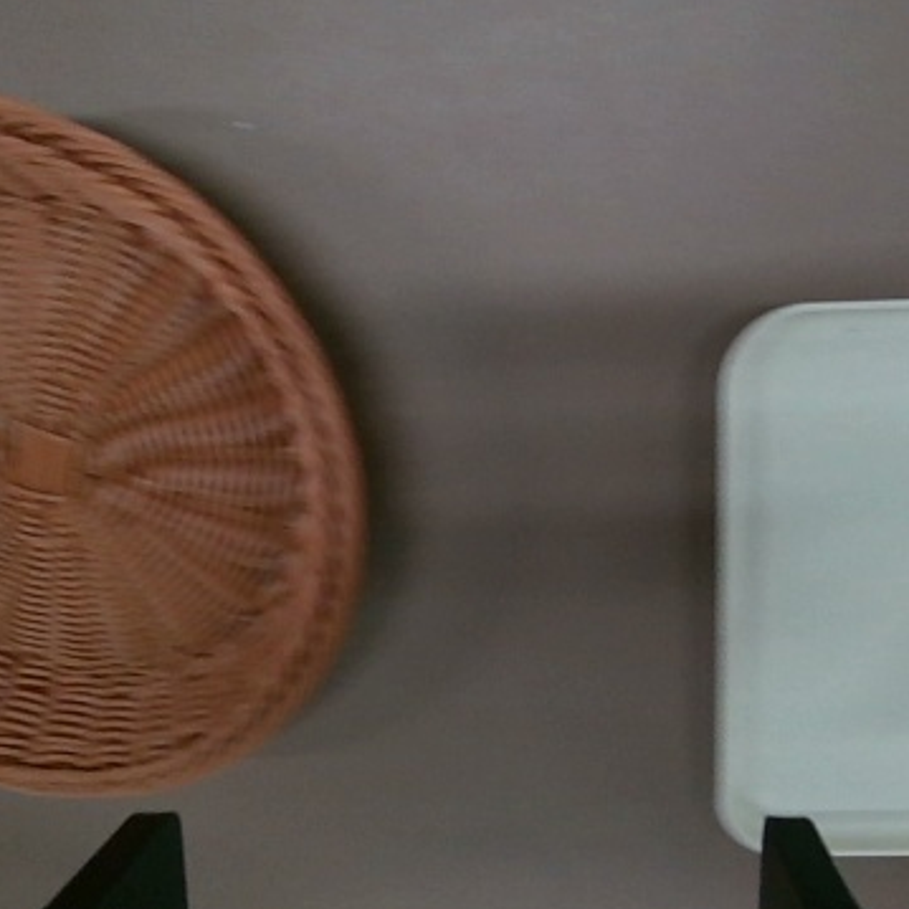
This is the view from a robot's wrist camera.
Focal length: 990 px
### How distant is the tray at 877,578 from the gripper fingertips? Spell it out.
twelve inches

